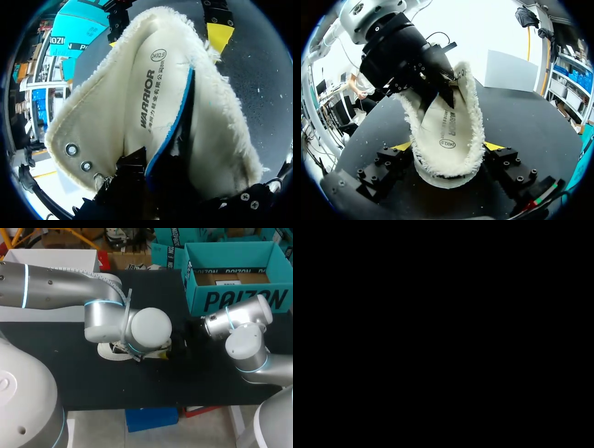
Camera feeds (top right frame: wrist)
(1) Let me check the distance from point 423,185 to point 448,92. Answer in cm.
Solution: 14.0
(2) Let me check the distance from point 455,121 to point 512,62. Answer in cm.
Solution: 33.6
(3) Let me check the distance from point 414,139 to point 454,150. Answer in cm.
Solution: 4.1
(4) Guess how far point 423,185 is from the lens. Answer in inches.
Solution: 3.0
